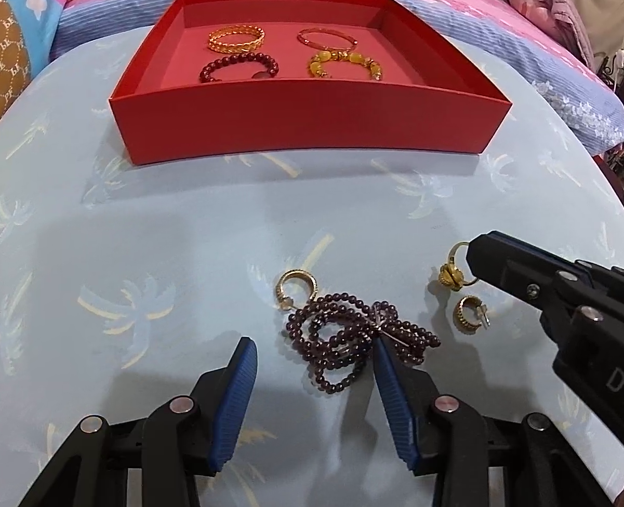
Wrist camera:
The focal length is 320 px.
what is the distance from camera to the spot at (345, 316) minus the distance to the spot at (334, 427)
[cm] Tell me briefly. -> My estimate is 2.2 cm.
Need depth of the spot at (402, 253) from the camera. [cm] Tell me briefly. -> 15.7 cm, roughly.
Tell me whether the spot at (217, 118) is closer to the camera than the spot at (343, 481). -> Nope.
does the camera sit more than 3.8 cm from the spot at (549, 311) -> Yep.
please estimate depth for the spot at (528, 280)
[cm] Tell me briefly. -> Maybe 9.6 cm.
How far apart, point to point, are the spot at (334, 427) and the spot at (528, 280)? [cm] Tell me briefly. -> Just about 9.3 cm.
